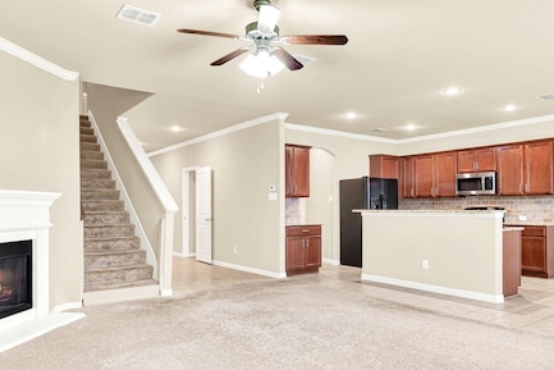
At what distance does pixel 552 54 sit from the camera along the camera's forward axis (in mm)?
4282

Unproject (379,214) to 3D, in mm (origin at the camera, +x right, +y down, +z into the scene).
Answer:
(1565, 459, 6441)

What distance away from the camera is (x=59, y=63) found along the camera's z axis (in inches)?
175

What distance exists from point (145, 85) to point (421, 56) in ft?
10.7

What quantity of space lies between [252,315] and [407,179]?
5.75 meters

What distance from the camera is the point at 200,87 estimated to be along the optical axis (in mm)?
5420

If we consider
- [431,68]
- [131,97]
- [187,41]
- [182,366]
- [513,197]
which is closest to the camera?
[182,366]

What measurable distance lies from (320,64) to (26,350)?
12.5ft

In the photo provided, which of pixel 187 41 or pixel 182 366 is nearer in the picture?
pixel 182 366

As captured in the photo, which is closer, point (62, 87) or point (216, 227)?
point (62, 87)

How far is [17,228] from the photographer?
384cm

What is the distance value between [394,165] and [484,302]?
4431 millimetres

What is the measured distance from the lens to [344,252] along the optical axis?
828 centimetres

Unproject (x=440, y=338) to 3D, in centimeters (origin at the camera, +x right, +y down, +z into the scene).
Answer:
(140, 132, 354)

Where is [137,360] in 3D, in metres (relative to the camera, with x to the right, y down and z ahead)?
(-1.03, 1.30, 3.02)

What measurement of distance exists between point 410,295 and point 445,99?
2775 millimetres

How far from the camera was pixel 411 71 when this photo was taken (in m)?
4.81

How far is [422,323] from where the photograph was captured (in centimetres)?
401

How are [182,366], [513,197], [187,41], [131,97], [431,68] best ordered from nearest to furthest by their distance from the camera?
[182,366] → [187,41] → [431,68] → [131,97] → [513,197]

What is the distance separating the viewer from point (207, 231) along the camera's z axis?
865 cm

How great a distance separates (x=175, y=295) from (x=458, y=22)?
14.2 feet

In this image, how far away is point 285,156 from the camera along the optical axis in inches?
289

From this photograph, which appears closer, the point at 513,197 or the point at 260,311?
the point at 260,311
